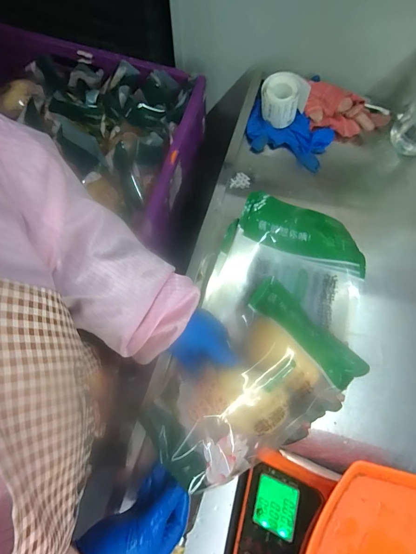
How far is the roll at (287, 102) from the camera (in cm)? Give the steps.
Opposite edges: (283, 71), (283, 128)
Actual size ≈ 10.7 cm
Size in the image = 128 − 71 = 57 px
Focal length ≈ 320 px
Distance = focal length × actual size / size in the image = 320 × 10.7 / 57 = 60.1 cm
